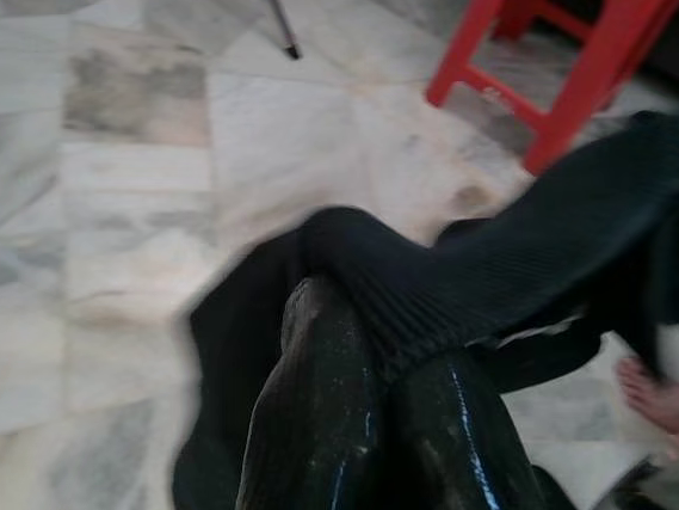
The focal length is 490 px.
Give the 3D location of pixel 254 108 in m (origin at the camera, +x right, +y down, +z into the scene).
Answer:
(-0.182, -0.316, 1.033)

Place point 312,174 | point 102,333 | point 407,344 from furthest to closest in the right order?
point 312,174 > point 102,333 > point 407,344

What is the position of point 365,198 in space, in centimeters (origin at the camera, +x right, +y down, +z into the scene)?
(5.3, -11.2, 96.4)

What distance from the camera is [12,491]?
0.673 meters

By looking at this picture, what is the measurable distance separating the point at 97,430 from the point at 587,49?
105.9cm

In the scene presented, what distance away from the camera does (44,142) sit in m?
0.945

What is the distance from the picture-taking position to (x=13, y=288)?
0.817 metres

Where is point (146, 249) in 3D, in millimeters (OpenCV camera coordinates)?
(-351, -11, 866)

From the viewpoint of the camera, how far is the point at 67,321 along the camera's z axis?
795mm

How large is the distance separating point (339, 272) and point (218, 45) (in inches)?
46.15

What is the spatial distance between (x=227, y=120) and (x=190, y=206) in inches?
8.68

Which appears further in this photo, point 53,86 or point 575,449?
point 53,86

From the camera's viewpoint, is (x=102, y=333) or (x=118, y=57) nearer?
(x=102, y=333)

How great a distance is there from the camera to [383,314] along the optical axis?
0.069 metres

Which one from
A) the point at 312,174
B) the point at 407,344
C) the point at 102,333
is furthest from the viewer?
the point at 312,174

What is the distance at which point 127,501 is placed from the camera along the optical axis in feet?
2.253

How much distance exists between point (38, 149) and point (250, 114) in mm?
425

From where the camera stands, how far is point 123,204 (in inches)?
35.41

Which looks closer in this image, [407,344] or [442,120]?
[407,344]

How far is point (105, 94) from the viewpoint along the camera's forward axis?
3.317 ft

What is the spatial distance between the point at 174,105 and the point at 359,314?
106.0cm

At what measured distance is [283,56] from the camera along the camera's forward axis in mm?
1115

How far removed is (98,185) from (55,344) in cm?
31.2
